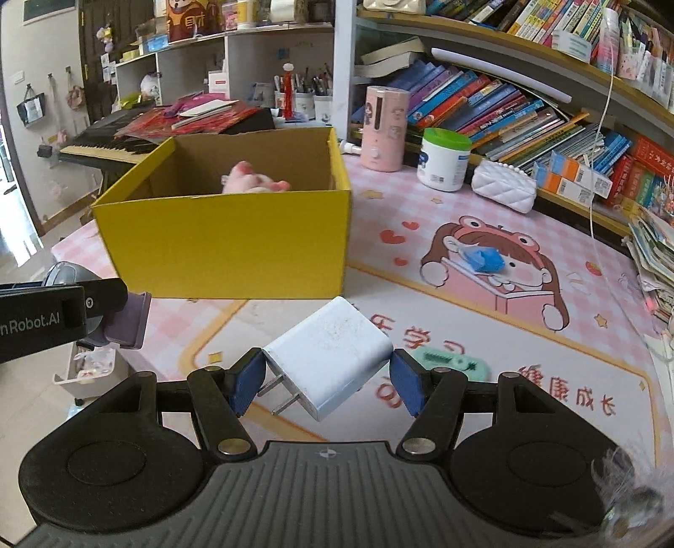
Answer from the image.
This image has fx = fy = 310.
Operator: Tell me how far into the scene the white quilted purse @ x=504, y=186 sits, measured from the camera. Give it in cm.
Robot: Roughly 46.9 centimeters.
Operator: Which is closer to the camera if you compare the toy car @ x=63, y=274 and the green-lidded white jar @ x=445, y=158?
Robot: The toy car is closer to the camera.
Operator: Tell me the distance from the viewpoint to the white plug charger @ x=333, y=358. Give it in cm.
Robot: That's 13.0 centimeters.
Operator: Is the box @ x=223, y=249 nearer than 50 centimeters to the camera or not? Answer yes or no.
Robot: Yes.
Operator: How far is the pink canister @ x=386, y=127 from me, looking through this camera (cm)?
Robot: That's 51.3 centimeters.
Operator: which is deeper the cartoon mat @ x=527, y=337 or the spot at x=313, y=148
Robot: That's the spot at x=313, y=148.
